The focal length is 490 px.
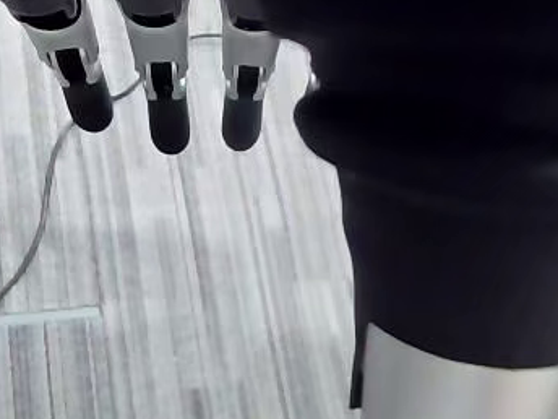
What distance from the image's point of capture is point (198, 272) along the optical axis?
0.707m

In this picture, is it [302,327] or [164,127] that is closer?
[164,127]

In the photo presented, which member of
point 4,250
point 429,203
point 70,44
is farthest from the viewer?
point 4,250

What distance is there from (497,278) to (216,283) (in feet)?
2.178

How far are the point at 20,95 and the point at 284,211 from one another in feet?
1.413

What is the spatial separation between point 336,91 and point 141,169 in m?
0.677

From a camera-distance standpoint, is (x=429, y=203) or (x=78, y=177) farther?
(x=78, y=177)

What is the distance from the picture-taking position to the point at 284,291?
77.2 centimetres

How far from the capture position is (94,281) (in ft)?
2.069

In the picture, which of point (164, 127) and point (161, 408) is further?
point (161, 408)

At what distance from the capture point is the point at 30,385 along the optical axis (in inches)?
21.91

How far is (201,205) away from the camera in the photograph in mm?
742

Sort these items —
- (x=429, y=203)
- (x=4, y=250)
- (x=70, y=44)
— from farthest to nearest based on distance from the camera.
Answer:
1. (x=4, y=250)
2. (x=70, y=44)
3. (x=429, y=203)

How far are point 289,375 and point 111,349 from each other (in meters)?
0.270

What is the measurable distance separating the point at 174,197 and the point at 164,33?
0.607 metres

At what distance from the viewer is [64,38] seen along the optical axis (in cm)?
13.1

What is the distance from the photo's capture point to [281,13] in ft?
0.212

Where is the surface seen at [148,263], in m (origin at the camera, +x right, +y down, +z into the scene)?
(-0.184, 0.077, 0.674)

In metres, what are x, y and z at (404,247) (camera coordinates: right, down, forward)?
(0.020, 0.006, 0.077)

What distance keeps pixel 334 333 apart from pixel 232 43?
2.368 feet

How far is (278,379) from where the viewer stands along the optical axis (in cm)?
72.3

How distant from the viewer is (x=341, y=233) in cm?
86.5

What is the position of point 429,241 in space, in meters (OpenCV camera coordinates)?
(0.022, 0.005, 0.073)
